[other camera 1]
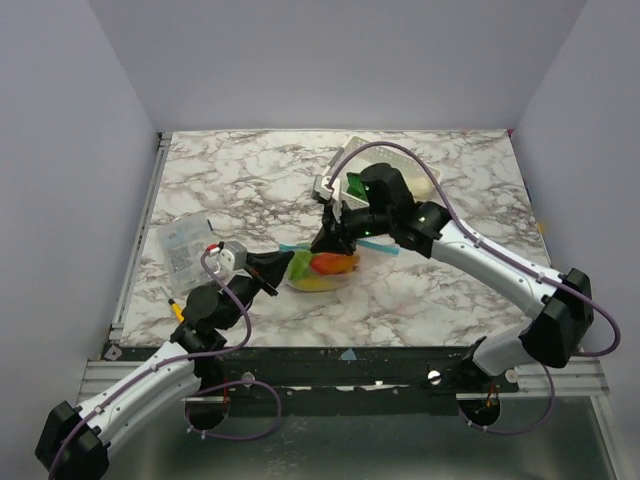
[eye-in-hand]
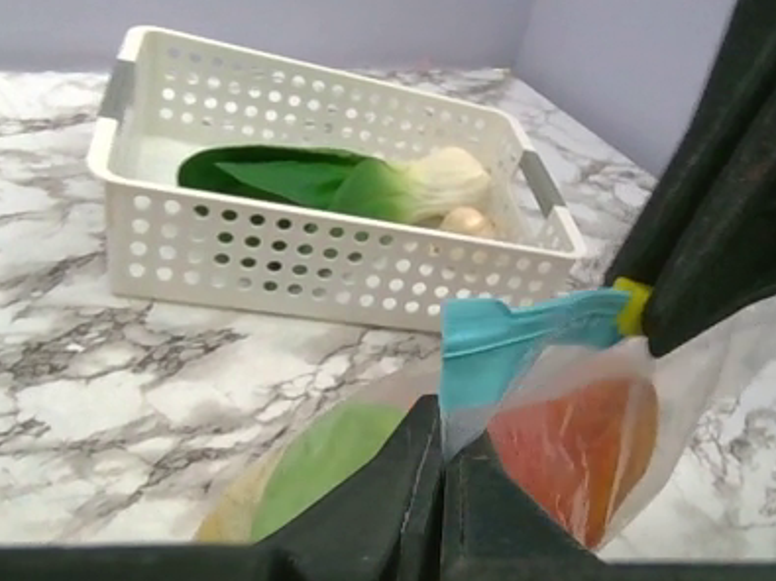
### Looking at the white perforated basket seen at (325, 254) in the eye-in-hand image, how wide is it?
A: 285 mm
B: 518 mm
A: 285 mm

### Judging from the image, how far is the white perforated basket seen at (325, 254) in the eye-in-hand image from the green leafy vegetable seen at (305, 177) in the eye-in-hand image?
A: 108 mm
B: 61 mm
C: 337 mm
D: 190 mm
B: 61 mm

